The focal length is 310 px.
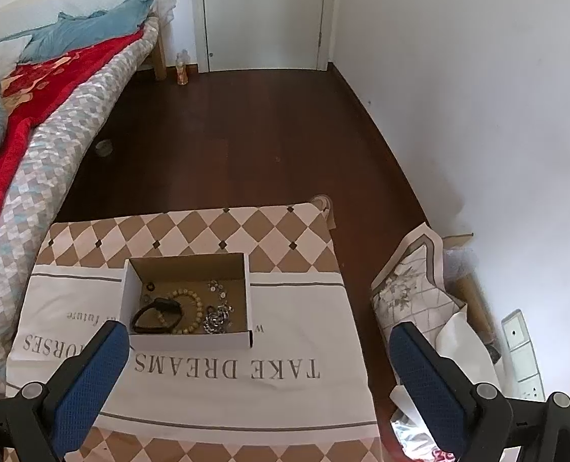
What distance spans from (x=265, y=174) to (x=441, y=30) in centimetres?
93.7

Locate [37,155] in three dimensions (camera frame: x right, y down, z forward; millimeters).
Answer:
(-664, -211, 633)

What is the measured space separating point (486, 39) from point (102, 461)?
1235 mm

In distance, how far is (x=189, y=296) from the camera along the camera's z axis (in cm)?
46.3

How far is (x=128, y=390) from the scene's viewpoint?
1.178 ft

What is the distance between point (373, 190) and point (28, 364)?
4.356 feet

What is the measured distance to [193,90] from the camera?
1.827 m

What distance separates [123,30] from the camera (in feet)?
4.126

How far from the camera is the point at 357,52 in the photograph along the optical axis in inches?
62.27

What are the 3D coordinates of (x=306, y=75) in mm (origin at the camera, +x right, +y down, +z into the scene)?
(168, -1114, 2045)

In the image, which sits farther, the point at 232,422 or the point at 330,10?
the point at 330,10

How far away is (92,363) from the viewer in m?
0.075

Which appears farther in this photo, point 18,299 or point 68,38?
point 68,38

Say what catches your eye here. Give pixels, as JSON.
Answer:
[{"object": "bead bracelet", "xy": [185, 308]}]

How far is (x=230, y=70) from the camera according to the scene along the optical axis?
203.0 centimetres

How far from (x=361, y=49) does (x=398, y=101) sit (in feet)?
1.794

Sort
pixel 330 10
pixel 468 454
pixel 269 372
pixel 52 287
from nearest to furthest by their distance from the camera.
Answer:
pixel 468 454
pixel 269 372
pixel 52 287
pixel 330 10

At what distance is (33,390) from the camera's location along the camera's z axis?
56mm
